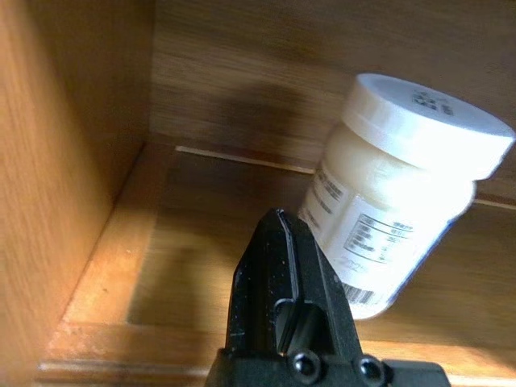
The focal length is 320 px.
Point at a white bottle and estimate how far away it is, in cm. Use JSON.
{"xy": [407, 153], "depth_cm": 10.7}
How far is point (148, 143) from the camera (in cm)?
25.8
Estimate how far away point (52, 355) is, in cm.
10.5
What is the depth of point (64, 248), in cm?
12.7
